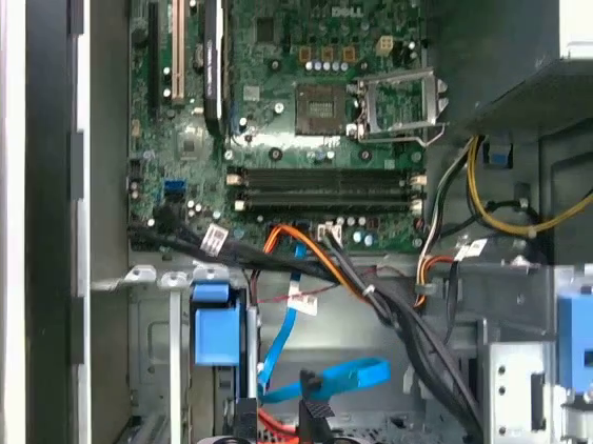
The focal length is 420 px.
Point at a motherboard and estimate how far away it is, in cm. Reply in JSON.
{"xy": [280, 111], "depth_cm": 34.6}
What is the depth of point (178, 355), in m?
0.21
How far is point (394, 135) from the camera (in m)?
0.35
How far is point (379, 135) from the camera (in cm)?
34.8
